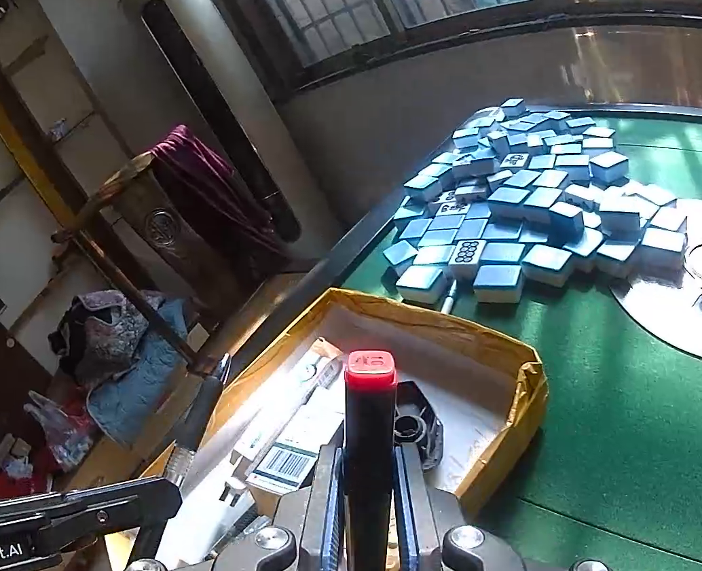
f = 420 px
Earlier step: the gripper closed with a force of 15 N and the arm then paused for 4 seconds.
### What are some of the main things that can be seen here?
Mahjong tiles, green table, open box, red-topped marker, gripper, chair, purple cloth, window

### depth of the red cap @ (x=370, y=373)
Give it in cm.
about 9.8cm

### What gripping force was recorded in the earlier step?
15 N

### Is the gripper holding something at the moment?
Yes, it is.

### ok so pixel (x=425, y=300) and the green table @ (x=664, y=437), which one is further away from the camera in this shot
pixel (x=425, y=300)

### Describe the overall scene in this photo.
A gripper holds a black marker-like object with a red top above an open yellow-edged box containing a few small items. Beside the box, a heap of blue-and-white mahjong tiles lies on a green table. In the background are a window, a wooden chair with purple cloth on it, and some bags and fabric.

